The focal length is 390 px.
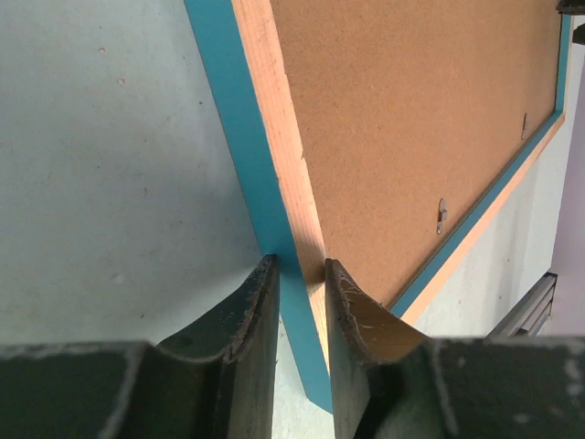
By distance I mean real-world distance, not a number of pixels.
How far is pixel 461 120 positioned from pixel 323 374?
0.617 ft

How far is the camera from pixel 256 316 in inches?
3.48

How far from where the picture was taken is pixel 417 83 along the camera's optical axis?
207 mm

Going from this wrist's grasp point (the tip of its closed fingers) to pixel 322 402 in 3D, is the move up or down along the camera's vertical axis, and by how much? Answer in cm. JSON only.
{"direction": "down", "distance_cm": 6.8}

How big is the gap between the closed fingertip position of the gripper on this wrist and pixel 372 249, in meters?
0.06

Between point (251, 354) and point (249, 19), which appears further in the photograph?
point (249, 19)

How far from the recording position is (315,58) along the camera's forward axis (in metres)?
0.15

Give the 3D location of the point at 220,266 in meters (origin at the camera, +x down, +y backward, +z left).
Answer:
(0.017, -0.142, 0.026)

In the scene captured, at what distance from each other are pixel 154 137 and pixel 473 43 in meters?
0.23

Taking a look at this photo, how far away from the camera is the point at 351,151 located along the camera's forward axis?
0.570ft

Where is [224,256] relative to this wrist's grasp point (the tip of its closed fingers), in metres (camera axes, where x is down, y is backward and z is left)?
(-0.005, 0.007, 0.029)

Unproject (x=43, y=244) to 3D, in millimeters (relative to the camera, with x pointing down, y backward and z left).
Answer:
(6, -101, 63)

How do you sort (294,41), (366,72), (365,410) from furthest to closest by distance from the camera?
(366,72) > (294,41) > (365,410)

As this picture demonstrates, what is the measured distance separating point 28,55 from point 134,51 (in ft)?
0.08

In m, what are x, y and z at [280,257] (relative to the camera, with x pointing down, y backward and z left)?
(0.014, -0.148, 0.004)

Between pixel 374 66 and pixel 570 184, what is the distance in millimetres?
622

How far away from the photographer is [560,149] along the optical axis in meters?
0.53

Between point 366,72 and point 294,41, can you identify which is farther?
point 366,72

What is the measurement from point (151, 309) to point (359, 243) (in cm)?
10.2

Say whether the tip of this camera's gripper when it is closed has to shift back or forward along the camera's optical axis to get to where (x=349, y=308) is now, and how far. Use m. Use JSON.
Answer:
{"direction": "back", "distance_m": 0.057}

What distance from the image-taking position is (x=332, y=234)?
17.2cm

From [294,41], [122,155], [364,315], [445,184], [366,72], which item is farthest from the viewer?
[445,184]

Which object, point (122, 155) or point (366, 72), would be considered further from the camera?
point (366, 72)

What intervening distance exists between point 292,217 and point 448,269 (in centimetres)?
17.0

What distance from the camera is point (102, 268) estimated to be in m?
0.11

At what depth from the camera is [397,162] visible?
0.20 meters

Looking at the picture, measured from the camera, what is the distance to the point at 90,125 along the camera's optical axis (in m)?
0.10
